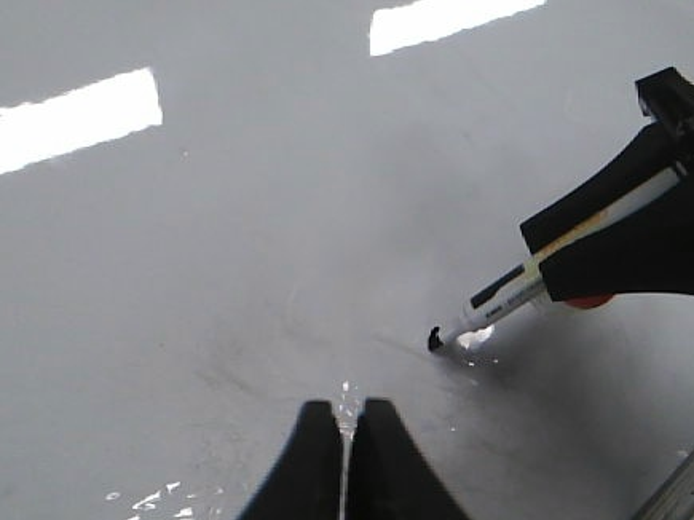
Between the point at 238,176 and the point at 145,383, which is further from where the shot was taken? Answer in a sentence. -> Of the point at 145,383 and the point at 238,176, the one with the larger depth is the point at 238,176.
Between the point at 662,23 and the marker at 519,299, which is further from where the shot was taken? Answer in a sentence. -> Of the marker at 519,299 and the point at 662,23, the one with the larger depth is the point at 662,23.
Kindly provide the distance between the point at 238,176 and the marker at 519,299. Answer in a sentence. -> The segment joining the point at 238,176 and the marker at 519,299 has a length of 13.8 cm.
